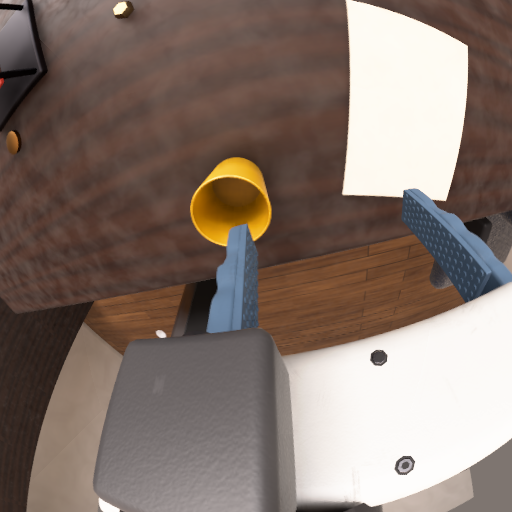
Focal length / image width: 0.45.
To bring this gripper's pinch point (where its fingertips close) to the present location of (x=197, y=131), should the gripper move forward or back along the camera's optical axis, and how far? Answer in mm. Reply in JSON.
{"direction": "forward", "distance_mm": 79}

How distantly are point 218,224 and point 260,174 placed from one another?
0.221 feet

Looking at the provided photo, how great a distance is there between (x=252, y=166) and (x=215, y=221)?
6.8 cm

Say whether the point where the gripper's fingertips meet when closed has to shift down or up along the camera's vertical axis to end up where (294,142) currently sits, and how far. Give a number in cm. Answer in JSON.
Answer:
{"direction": "up", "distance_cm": 11.2}

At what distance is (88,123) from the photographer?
19.3cm

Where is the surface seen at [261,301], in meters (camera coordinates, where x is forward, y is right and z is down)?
(1.545, 0.038, 0.313)

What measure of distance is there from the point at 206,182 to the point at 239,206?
94 millimetres

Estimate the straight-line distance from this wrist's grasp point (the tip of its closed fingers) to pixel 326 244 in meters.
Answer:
0.20

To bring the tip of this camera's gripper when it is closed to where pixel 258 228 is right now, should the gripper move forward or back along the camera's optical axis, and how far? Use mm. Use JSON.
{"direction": "forward", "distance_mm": 77}

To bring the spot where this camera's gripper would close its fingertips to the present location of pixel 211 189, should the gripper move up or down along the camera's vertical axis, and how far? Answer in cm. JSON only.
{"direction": "up", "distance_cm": 6.4}

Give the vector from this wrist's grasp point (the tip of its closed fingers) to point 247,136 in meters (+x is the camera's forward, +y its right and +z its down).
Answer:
(0.085, -0.008, -0.117)

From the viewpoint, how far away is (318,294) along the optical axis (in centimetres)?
150.4

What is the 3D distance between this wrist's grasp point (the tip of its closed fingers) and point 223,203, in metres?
0.14

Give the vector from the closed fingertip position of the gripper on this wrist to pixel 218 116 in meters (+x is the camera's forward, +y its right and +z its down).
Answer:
(0.070, -0.038, -0.135)

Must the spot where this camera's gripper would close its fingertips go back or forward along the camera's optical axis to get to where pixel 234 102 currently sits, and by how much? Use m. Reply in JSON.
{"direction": "forward", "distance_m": 0.061}

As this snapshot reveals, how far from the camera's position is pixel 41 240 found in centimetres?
30.1

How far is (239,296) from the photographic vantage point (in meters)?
0.09

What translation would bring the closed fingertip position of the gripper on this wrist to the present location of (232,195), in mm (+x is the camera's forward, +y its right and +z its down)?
(119, -26, -59)

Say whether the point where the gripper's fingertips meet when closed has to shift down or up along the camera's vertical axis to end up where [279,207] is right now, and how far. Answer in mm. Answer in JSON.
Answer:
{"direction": "up", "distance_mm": 49}

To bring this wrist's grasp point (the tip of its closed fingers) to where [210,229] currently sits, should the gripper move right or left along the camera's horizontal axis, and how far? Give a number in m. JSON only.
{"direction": "left", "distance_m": 0.043}
